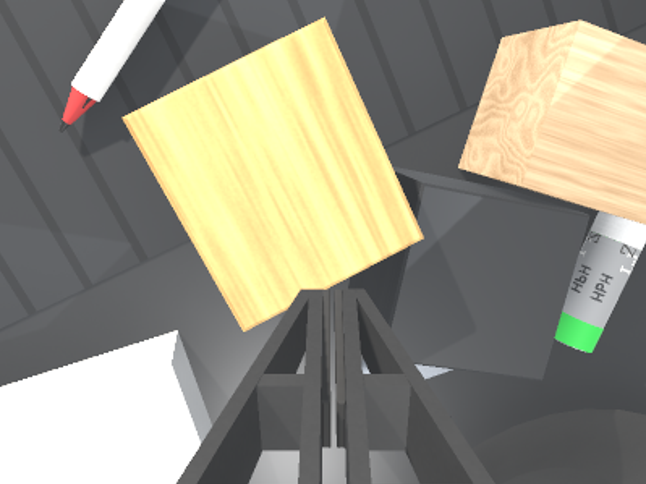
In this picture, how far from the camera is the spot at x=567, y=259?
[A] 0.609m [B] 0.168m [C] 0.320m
B
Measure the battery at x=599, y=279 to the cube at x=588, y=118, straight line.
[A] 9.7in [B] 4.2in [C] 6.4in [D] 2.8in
D
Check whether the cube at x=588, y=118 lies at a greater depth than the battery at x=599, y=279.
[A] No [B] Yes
A
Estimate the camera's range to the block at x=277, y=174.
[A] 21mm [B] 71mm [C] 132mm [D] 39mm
C
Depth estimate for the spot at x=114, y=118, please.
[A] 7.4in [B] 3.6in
A
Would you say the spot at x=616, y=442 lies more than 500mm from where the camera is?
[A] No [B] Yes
A
